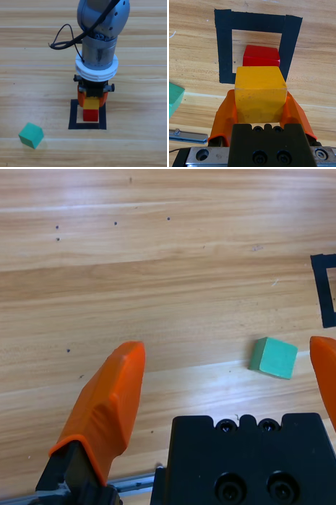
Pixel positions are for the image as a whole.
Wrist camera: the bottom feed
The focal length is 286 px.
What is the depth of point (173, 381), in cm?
34.5
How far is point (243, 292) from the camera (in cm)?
37.3
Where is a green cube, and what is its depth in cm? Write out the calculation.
Pixel: (272, 357)
Edge pixels: (252, 351), (294, 363)
Apparent size = sqrt((294 - 252)**2 + (363 - 351)**2) = 44 px
Physical size ~ 5.5 cm
Distance = focal length * physical size / apparent size = 286 * 5.5 / 44 = 35.8 cm
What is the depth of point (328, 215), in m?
0.407
